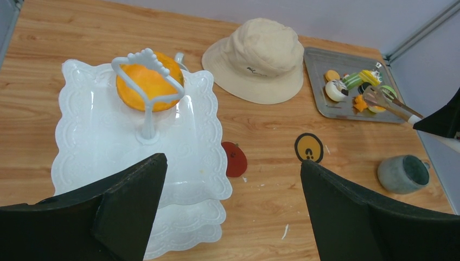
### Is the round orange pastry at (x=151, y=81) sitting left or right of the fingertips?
The round orange pastry at (x=151, y=81)? left.

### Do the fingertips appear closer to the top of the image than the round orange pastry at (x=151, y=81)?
No.

